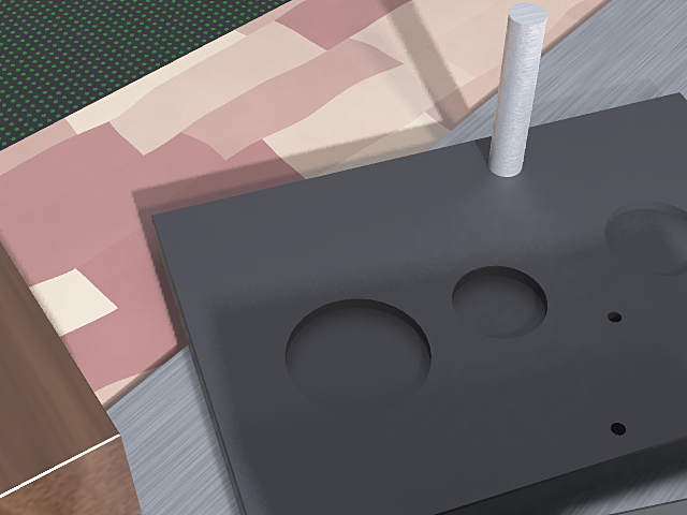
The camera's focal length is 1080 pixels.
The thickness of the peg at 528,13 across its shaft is 1 cm.
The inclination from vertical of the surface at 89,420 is 90 degrees.
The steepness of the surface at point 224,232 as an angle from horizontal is 0 degrees.
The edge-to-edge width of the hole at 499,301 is 3 cm.
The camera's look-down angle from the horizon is 47 degrees.
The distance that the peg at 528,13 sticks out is 6 cm.
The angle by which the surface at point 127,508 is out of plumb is 0 degrees.
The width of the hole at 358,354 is 4 cm.
